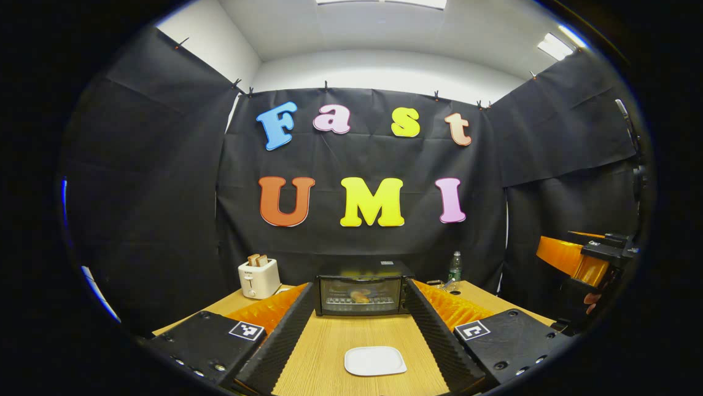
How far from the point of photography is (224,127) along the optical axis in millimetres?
891

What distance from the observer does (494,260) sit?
34.47 inches

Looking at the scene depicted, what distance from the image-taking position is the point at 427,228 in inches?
38.82

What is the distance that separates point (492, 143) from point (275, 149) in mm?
1396

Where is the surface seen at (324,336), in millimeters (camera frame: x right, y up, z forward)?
(-84, -440, 417)

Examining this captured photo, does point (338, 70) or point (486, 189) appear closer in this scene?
point (486, 189)

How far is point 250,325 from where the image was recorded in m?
0.066

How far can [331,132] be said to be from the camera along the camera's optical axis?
1088mm

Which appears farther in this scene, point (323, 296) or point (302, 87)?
point (302, 87)

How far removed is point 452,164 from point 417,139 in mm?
277

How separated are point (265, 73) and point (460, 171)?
5.634 ft

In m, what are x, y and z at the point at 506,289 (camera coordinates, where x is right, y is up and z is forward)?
(0.934, -0.639, 0.781)

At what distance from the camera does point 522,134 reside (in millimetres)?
829

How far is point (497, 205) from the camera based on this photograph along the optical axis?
36.76 inches

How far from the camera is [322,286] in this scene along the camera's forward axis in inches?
21.29

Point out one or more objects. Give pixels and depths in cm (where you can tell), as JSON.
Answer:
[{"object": "shut glass door", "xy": [360, 294]}, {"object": "flat white square plate", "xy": [376, 361]}, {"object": "clear bottle", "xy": [455, 268]}, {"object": "light wooden bench", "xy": [335, 349]}, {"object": "white toaster", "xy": [259, 278], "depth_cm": 61.4}]

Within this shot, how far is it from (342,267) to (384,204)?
1.584ft

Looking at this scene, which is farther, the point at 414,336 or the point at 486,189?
the point at 486,189
